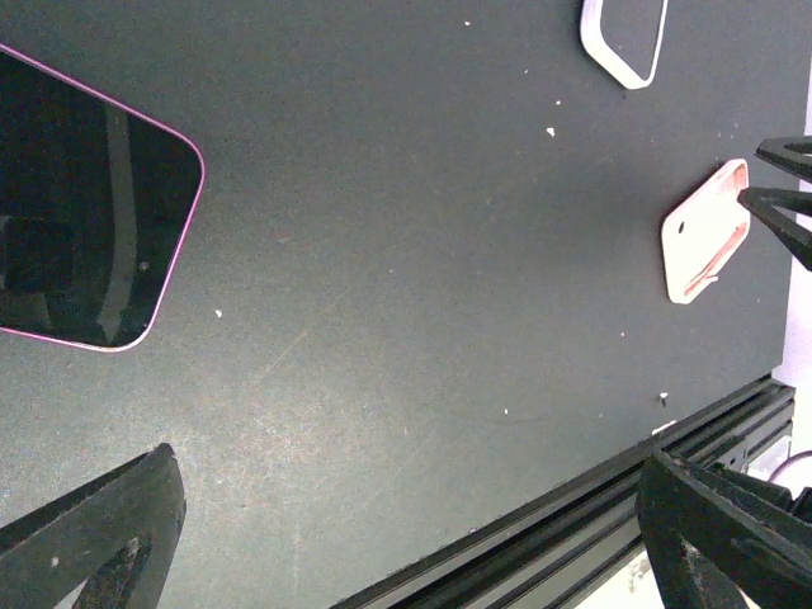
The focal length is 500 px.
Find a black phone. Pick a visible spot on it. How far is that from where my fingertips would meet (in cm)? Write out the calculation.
Where the fingertips would meet: pixel (410, 480), depth: about 9.6 cm
Black phone: pixel (76, 203), depth: about 14.0 cm
Forward = object depth - fingertip depth = 14.0 - 9.6 = 4.4 cm
Right of the fingertips: about -9.5 cm
Down from the fingertips: about -6.3 cm
Straight-line distance = sqrt(forward^2 + right^2 + down^2) = sqrt(4.4^2 + (-9.5)^2 + (-6.3)^2) = 12.2 cm
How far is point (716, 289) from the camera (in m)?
0.46
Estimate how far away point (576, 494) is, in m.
0.35
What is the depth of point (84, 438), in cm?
15.5
